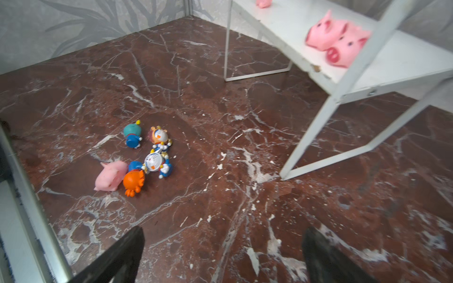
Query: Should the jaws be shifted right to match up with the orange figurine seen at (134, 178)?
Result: No.
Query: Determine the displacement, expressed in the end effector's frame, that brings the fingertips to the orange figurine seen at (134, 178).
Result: 123 millimeters left / 62 millimeters down / 126 millimeters forward.
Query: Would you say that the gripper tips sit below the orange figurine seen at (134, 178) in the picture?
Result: Yes.
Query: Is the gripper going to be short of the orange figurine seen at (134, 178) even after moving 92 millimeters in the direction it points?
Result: Yes.
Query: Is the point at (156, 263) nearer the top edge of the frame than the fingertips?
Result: No.
